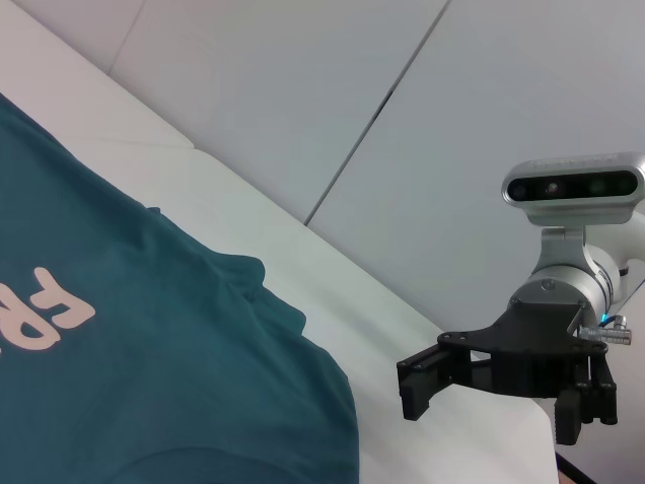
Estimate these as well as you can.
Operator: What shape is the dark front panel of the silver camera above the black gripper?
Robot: A long pill shape with rounded ends
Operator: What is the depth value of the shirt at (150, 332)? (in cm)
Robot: I'd estimate 41.2 centimetres.
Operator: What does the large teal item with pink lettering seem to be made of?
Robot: Soft fabric
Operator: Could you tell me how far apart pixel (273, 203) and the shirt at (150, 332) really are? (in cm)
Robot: Roughly 48.1 centimetres in a straight line.
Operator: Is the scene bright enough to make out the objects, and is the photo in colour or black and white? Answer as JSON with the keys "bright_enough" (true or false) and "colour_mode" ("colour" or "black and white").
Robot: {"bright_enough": true, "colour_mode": "colour"}
